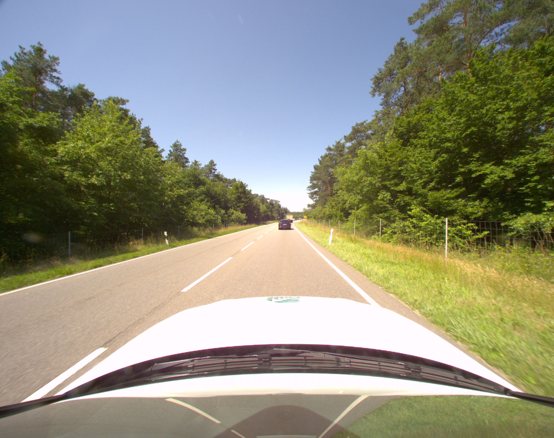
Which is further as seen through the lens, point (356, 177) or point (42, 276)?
point (356, 177)

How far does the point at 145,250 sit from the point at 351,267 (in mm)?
9967

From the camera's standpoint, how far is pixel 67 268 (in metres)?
6.41

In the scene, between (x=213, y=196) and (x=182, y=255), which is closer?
(x=182, y=255)

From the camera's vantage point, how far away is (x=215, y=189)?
46184 mm

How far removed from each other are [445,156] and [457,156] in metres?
1.12

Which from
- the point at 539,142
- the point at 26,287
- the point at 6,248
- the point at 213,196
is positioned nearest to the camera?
the point at 26,287

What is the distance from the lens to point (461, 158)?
11.6m

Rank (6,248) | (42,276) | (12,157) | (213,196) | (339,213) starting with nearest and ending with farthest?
(42,276)
(12,157)
(6,248)
(339,213)
(213,196)

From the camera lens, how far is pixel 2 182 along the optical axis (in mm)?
9409

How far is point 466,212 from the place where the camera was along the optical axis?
10.1m

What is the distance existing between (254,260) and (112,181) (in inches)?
454

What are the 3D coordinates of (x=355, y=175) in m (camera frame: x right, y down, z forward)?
(5.98, -3.32, 16.65)

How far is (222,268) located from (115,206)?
12519 mm

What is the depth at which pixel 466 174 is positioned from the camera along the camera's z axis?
11.5 m

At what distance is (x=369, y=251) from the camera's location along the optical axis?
8.52 m

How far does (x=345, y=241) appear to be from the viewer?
1329cm

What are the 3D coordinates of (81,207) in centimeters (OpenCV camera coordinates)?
(-1093, -55, 1137)

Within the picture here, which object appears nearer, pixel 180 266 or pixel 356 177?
pixel 180 266

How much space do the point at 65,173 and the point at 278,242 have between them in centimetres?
1278

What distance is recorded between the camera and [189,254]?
9.18 metres

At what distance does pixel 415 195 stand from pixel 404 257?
7.32 metres

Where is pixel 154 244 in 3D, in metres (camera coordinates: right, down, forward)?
(-8.16, 1.73, 13.41)
